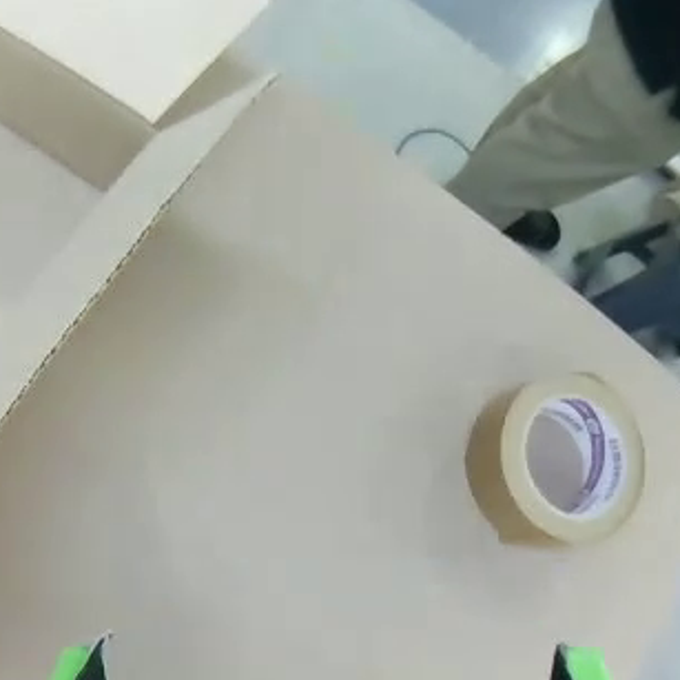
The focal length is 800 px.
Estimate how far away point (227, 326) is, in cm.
50.8
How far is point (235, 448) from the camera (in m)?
0.495
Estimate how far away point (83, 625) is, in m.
0.453
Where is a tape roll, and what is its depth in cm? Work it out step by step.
Location: (554, 448)
Edges: (542, 382), (569, 544)
Size in the image = √((569 - 542)² + (544 - 382)²) = 164 px
Real size ≈ 10.5 cm
Depth = focal length × real size / size in the image = 800 × 10.5 / 164 = 51.2 cm
